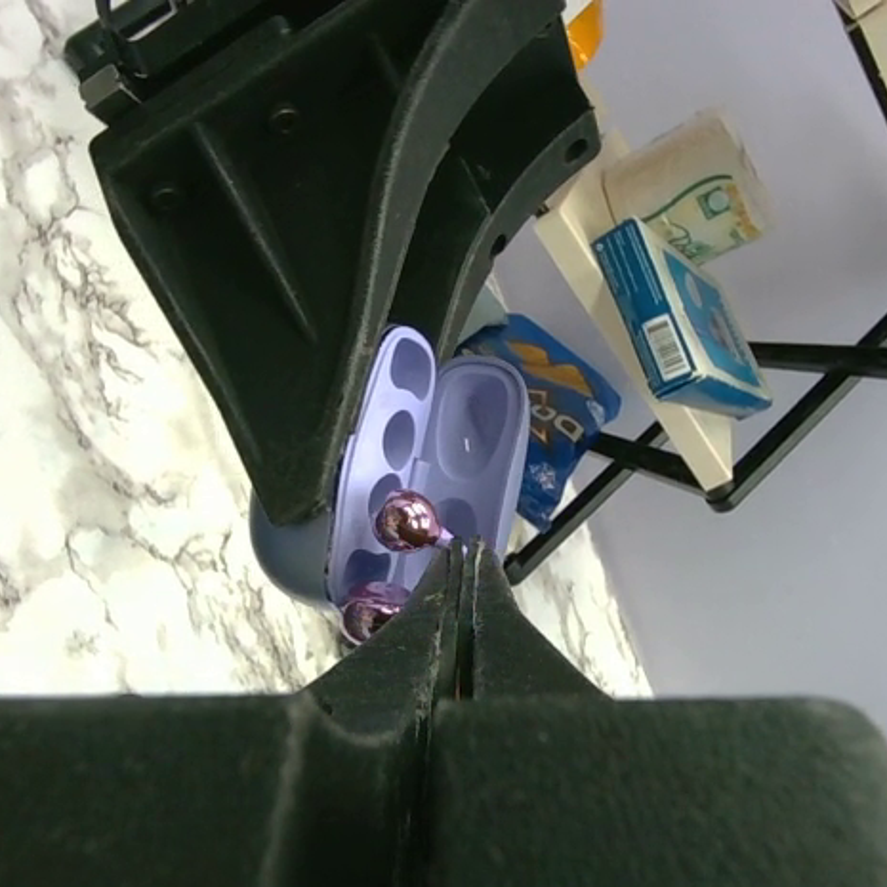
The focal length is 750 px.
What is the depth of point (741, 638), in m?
0.774
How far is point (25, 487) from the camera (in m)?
0.378
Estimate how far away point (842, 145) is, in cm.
68.0
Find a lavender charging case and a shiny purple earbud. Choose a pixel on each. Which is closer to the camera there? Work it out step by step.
Lavender charging case: pixel (443, 433), depth ≈ 17.6 cm
Shiny purple earbud: pixel (405, 523), depth ≈ 14.7 cm
Comparison: 14.7 < 17.6
Closer: shiny purple earbud
